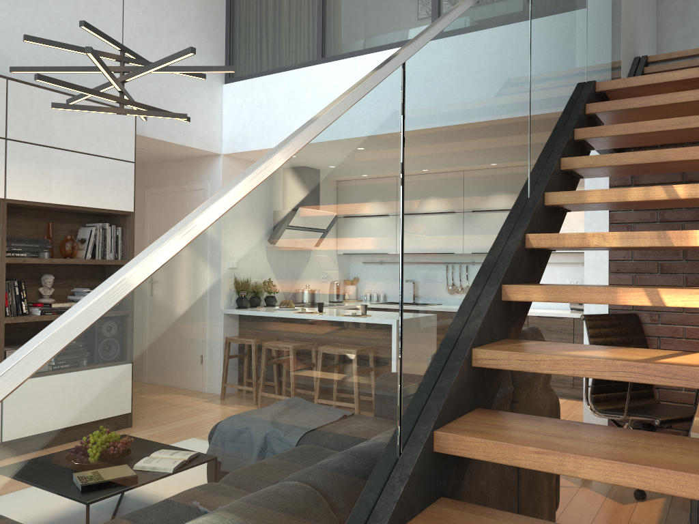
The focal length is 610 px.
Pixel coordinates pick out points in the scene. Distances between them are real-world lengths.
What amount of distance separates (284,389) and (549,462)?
650mm

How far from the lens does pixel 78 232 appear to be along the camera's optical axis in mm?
4647

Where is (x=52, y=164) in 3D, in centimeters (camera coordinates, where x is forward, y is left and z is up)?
(419, 205, 68)

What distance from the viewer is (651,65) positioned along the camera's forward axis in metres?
5.14

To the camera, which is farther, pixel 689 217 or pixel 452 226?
pixel 689 217

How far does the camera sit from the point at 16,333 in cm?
431

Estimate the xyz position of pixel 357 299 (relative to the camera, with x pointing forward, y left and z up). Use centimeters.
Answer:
(126, -2, -8)

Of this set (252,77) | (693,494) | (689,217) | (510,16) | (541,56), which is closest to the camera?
(693,494)

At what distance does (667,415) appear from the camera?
3.31 meters

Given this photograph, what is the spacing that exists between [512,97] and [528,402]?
52.3 inches

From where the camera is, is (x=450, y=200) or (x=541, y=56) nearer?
(x=450, y=200)

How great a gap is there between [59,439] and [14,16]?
458 cm

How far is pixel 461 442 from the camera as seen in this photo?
1435mm

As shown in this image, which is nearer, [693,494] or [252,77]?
[693,494]

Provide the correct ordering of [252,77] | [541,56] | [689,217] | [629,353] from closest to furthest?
[629,353] < [541,56] < [689,217] < [252,77]

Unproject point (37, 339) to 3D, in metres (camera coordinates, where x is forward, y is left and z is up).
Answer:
(0.68, 0.35, -0.09)

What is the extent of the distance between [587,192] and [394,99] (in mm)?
1169

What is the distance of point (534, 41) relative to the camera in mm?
2375

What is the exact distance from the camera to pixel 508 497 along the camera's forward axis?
2.35 m

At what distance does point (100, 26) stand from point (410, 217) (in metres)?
4.43

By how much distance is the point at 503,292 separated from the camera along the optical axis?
190 centimetres

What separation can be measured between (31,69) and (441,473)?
265cm

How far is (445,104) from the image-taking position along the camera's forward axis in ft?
5.38
